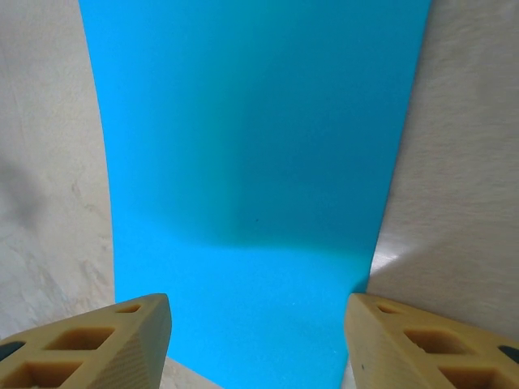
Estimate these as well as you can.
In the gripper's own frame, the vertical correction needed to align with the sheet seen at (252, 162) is 3.8 cm up.
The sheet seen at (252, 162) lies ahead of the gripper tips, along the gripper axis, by 2.0 cm.
